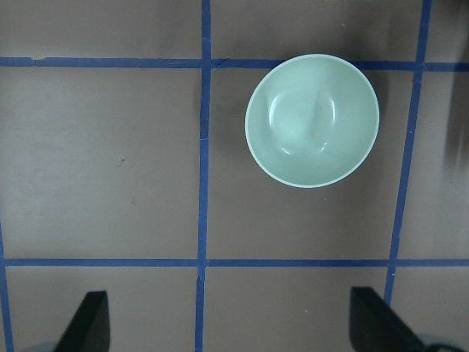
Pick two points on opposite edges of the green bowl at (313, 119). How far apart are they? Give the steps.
Real span: about 13.6 cm
Edges: (263, 170), (361, 72)
Span in pixels = sqrt((361 - 263)^2 + (170 - 72)^2) = 139 px
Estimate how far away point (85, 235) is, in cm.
47.6
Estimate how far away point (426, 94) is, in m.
0.45
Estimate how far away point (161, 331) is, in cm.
50.6
